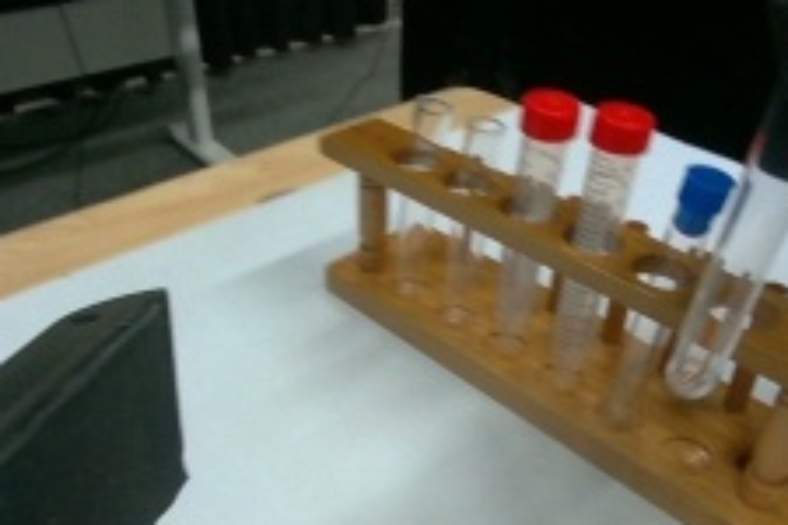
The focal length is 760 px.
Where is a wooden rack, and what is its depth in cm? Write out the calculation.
Location: (719, 456)
Opposite edges: (514, 409), (634, 224)
Span in pixels = sqrt((634 - 514)**2 + (409 - 224)**2) = 221 px
Real span ~ 9.2 cm
Distance = focal length * real span / span in pixels = 760 * 9.2 / 221 = 31.6 cm
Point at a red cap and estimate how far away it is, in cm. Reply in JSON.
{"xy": [551, 106], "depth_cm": 26.1}
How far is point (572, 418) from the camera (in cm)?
30.4
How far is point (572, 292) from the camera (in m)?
0.304
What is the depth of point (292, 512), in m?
0.279
